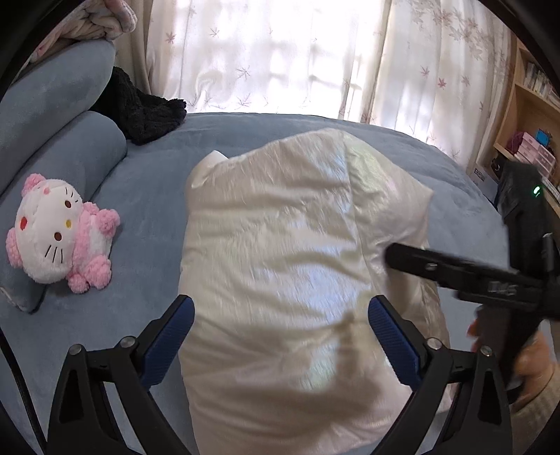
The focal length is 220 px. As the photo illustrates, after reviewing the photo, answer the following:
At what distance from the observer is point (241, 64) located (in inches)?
27.81

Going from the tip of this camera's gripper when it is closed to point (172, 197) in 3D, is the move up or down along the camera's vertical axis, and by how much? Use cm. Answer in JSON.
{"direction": "up", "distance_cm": 12.1}

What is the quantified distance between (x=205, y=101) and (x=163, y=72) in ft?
0.886

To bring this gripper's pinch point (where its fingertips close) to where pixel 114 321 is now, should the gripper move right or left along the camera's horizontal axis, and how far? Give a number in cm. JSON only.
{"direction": "left", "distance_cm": 25.0}

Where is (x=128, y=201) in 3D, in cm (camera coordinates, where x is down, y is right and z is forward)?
(-8.3, -34.3, 40.3)

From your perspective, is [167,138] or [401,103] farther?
[401,103]

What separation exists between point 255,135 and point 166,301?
577mm

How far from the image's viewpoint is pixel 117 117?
52.5 centimetres

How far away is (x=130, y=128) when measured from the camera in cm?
54.6

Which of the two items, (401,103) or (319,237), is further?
(401,103)

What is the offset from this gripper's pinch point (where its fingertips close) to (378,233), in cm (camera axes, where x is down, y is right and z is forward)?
(-3.8, 7.8, 2.6)

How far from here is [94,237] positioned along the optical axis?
0.910ft

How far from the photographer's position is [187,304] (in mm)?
102

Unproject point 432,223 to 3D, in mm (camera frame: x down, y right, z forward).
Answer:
(-37, 395, 454)

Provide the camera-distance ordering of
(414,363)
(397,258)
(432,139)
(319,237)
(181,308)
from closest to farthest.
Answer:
(414,363) → (181,308) → (397,258) → (319,237) → (432,139)

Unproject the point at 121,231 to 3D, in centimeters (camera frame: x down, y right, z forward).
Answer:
(-1.2, -31.3, 34.7)

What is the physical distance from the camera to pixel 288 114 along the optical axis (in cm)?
85.8

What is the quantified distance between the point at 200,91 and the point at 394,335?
1065mm

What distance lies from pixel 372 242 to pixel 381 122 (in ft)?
3.484

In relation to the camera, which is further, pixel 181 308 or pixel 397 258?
pixel 397 258

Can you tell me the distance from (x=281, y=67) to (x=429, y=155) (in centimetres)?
77.9

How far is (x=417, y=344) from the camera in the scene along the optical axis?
2.54 inches

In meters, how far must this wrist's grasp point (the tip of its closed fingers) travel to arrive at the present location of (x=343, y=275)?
0.051

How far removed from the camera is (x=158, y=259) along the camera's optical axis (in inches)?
12.67

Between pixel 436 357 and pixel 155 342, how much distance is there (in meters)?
0.107

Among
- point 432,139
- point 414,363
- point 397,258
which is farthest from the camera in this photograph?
point 432,139

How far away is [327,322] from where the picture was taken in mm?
132
